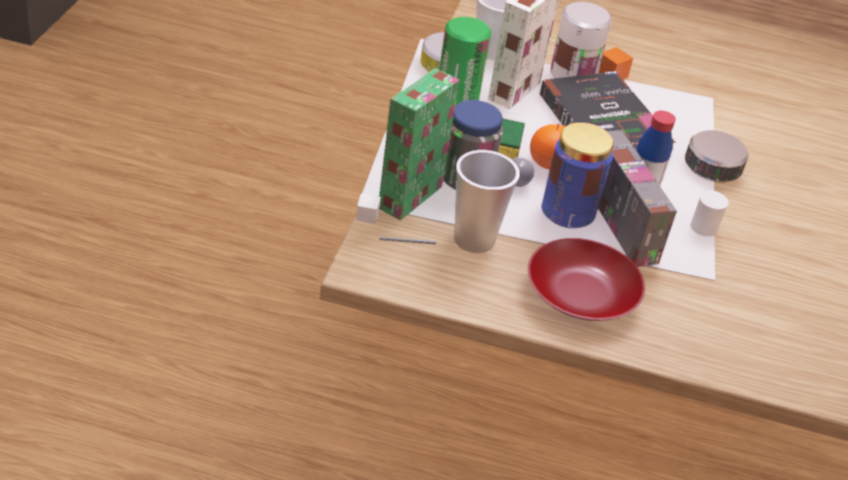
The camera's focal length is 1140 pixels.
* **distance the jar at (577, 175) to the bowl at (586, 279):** 0.13 metres
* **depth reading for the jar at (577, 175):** 1.43 metres
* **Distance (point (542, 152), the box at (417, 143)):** 0.23 metres
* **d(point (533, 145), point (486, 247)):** 0.20 metres
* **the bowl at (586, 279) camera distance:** 1.42 metres
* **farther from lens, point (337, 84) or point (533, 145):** point (337, 84)
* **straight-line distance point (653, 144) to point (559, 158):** 0.13 metres
